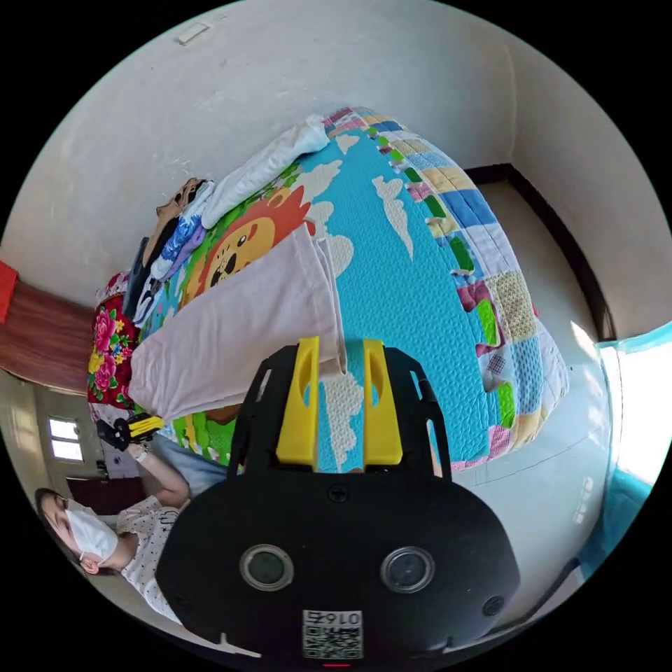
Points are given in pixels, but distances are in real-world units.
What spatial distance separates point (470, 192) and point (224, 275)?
2.066 feet

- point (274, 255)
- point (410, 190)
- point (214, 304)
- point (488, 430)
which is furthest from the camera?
point (214, 304)

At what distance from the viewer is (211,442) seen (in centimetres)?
40.4

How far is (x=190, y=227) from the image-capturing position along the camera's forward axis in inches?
23.34

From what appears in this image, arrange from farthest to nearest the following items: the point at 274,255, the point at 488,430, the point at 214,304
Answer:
the point at 214,304
the point at 274,255
the point at 488,430

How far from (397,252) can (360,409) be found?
22.9cm

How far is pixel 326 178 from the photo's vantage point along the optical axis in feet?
1.252

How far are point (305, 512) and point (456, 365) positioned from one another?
227 mm

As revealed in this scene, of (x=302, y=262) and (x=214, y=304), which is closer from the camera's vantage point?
(x=302, y=262)

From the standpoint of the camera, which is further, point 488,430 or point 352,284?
point 352,284

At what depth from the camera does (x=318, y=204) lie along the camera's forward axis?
370 millimetres

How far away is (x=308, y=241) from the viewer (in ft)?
1.078

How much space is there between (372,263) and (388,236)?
55 mm

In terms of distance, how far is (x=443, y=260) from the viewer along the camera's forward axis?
0.772ft

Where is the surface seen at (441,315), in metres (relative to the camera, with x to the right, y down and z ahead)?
(0.128, -0.035, 0.227)

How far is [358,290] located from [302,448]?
0.255 meters

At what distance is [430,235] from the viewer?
24.8 cm

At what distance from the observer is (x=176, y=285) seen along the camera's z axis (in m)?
0.739

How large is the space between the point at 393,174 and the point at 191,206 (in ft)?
2.759

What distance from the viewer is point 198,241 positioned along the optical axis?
66.3cm

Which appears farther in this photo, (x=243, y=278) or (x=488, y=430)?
(x=243, y=278)

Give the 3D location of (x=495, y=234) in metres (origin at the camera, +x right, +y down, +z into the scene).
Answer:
(0.253, -0.175, 0.229)

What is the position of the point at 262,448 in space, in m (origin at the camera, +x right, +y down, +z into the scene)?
(-0.027, 0.037, 0.060)
